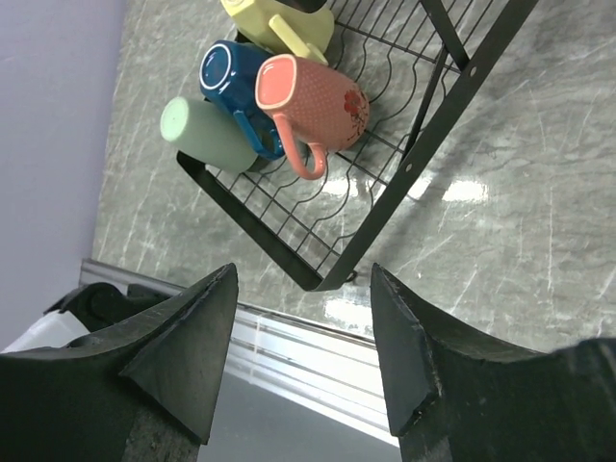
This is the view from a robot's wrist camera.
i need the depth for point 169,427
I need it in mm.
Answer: Roughly 83 millimetres.
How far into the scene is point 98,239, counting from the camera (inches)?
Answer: It's about 29.7 inches away.
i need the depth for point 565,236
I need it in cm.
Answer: Around 31.4 centimetres.
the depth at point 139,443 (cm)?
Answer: Around 7.3 centimetres.
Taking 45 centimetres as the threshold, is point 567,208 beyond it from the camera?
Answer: No
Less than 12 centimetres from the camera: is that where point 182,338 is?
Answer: Yes
